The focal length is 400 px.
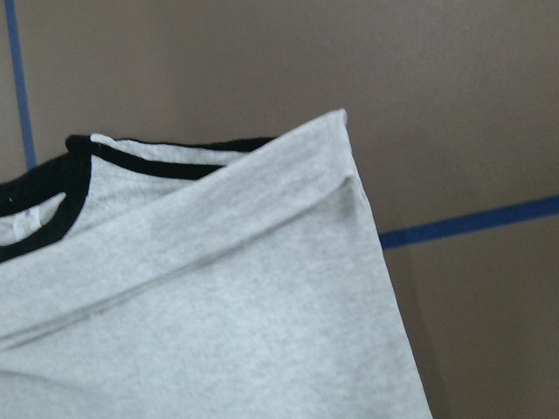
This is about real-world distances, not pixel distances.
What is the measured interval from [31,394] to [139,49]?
27.3 centimetres

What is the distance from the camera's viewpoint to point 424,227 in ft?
0.765

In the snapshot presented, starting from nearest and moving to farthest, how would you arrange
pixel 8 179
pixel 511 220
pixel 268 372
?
pixel 511 220
pixel 268 372
pixel 8 179

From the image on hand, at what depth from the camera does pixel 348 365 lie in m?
0.238

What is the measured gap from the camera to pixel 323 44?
25.8 centimetres

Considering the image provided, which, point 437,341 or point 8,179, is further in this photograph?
point 8,179

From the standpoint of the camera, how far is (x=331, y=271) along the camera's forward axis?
24.5 centimetres

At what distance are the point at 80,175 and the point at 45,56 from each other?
0.108m

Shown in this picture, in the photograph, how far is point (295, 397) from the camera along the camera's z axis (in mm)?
246

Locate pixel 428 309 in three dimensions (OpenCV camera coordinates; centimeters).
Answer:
(8.4, 5.8, 22.9)

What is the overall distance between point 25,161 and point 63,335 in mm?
142

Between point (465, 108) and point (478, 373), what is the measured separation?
0.148 meters

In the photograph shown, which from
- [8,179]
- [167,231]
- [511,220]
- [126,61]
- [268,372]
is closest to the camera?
[511,220]

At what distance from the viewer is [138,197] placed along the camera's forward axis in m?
0.289

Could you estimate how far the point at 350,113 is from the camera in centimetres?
25.0

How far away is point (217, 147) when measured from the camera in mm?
270

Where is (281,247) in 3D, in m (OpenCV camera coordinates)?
(0.001, 0.024, 0.248)

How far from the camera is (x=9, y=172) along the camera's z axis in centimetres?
32.9

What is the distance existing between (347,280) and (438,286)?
0.051 meters

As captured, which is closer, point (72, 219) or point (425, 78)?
point (425, 78)

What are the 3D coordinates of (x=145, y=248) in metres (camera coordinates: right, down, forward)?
(-0.095, 0.028, 0.284)

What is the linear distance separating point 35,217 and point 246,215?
0.180 meters

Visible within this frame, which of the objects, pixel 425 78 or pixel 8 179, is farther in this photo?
pixel 8 179
